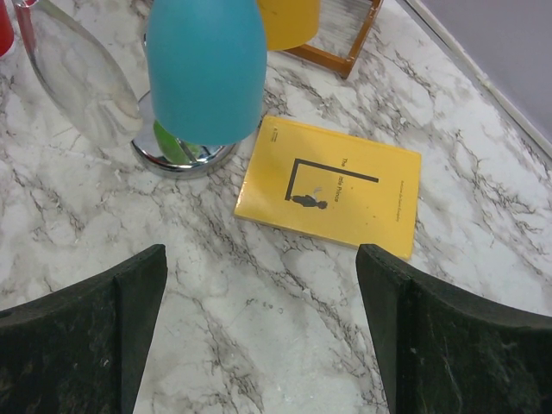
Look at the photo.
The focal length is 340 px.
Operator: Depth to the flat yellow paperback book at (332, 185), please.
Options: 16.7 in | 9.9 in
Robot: 16.7 in
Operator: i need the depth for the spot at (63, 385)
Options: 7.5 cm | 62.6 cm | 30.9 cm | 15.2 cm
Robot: 7.5 cm
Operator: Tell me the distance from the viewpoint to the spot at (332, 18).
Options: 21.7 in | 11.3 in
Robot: 21.7 in
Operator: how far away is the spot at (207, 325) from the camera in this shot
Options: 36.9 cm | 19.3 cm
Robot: 36.9 cm
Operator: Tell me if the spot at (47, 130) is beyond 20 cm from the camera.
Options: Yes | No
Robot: Yes
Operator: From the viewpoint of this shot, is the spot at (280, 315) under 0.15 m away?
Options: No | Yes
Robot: No
